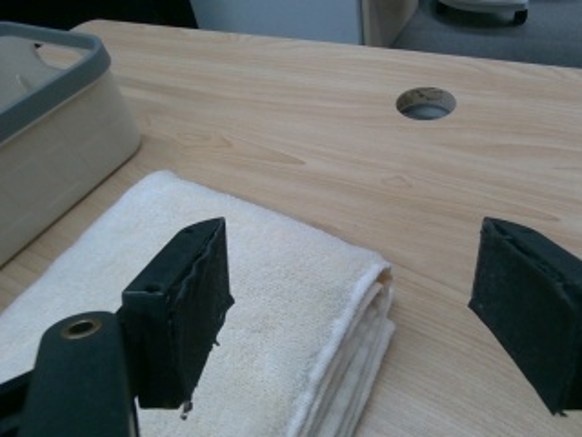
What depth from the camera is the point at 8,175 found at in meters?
0.267

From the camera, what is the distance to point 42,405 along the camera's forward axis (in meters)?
0.051

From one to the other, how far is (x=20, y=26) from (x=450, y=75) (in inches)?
15.11

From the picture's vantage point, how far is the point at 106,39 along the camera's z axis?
55.0 cm

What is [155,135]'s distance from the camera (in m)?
0.366

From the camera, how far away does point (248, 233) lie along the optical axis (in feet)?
0.636

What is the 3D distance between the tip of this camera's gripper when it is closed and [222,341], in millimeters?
81

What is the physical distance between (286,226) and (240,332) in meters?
0.054

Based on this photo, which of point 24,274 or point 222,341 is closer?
point 222,341

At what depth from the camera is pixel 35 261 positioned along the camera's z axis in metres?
0.286

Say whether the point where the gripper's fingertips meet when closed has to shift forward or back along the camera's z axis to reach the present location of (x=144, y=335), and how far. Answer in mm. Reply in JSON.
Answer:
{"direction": "back", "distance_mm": 45}

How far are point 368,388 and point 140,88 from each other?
389 mm

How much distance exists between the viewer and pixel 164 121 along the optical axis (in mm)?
381

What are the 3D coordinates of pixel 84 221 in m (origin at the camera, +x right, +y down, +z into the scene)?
(-0.154, 0.002, 0.305)

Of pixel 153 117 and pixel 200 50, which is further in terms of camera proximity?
pixel 200 50

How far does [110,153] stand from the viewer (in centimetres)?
32.7

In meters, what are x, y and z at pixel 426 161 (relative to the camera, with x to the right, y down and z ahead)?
(0.098, -0.041, 0.280)

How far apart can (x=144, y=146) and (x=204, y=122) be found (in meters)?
0.056

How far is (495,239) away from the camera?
8.6 cm

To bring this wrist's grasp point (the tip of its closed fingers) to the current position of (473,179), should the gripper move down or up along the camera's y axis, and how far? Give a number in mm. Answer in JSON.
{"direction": "up", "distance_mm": 35}

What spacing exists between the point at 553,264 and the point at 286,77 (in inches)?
14.21

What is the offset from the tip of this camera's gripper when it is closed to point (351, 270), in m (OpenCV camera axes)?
(0.010, 0.013, 0.055)

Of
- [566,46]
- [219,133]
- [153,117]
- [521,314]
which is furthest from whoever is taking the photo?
[566,46]

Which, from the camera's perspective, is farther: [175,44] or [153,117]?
[175,44]

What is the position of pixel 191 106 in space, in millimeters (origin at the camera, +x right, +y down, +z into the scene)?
(-95, -108, 389)

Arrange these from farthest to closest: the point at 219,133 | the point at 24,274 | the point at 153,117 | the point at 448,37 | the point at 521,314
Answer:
the point at 448,37
the point at 153,117
the point at 219,133
the point at 24,274
the point at 521,314

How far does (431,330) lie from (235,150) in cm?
21.0
